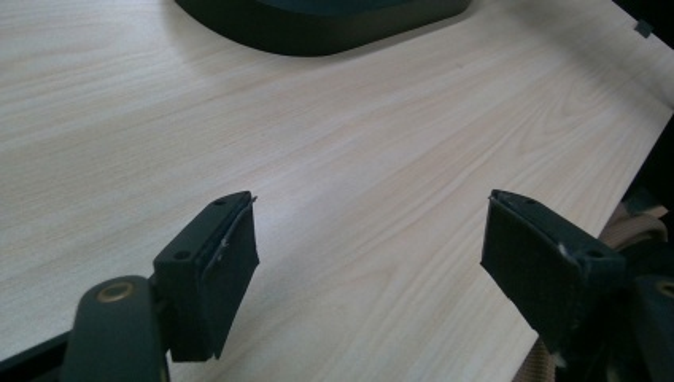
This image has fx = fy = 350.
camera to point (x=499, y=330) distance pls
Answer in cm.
~16.4 cm
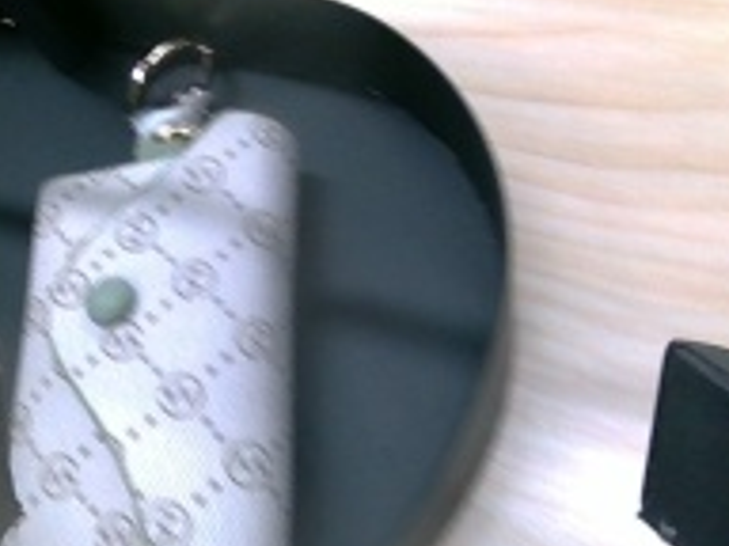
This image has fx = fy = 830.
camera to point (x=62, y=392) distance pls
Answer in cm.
~15.8 cm
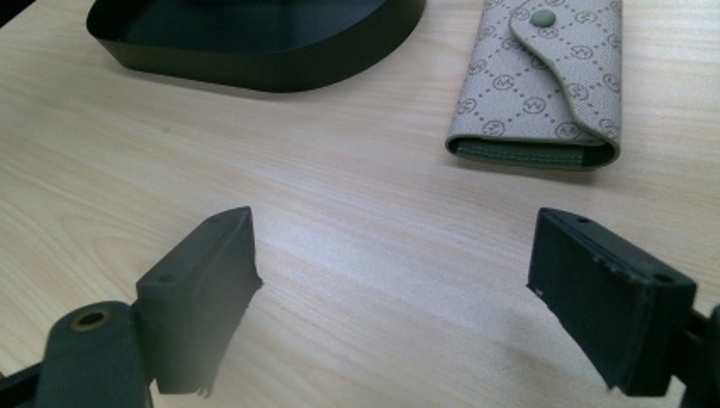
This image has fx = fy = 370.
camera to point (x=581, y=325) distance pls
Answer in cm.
~7.9 cm
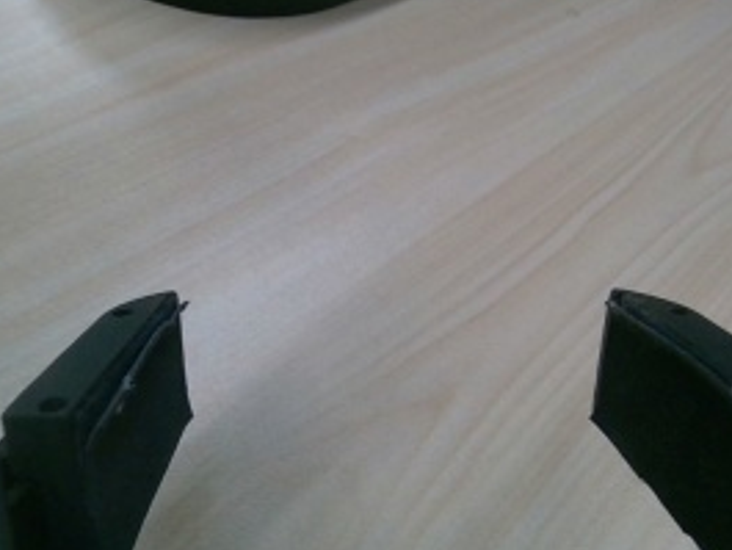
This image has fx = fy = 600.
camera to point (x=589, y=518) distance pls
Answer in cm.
~14.9 cm
